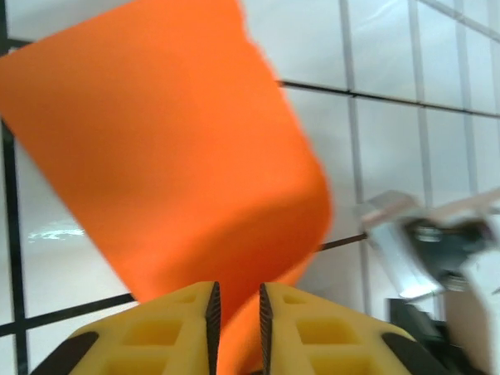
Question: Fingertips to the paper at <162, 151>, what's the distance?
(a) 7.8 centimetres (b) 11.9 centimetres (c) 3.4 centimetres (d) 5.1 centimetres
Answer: a

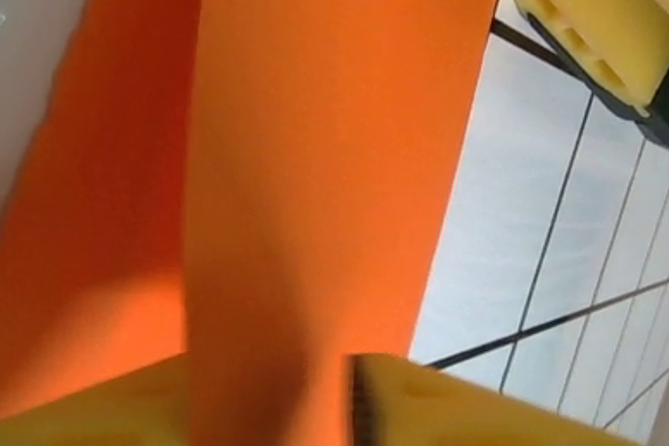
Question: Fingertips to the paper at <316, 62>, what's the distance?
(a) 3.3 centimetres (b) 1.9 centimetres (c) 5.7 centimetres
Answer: c

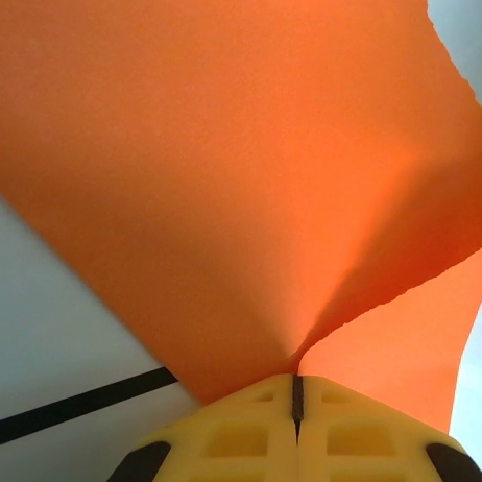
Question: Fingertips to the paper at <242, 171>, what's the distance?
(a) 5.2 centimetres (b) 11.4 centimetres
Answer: a

